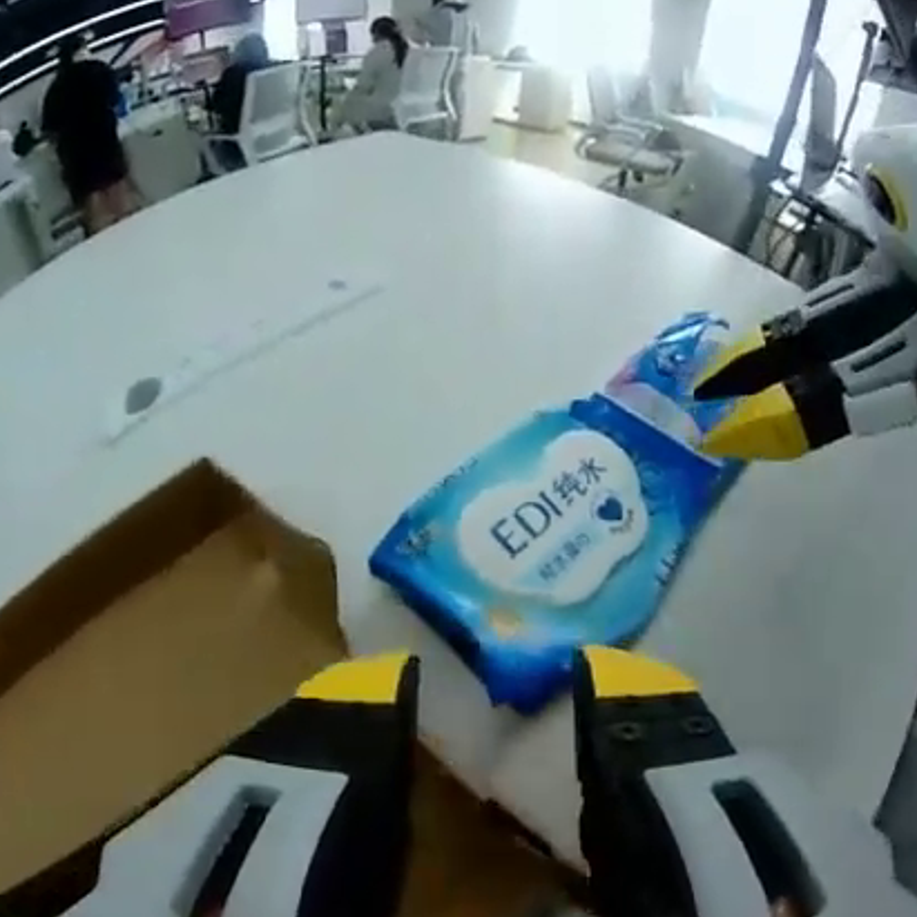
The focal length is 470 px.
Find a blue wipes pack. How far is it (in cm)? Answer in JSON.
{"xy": [541, 554], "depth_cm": 21.8}
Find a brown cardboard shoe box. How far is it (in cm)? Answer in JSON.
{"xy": [184, 621], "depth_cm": 19.6}
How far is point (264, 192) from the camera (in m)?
0.61
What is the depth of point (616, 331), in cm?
40.5
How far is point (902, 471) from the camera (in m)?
0.32
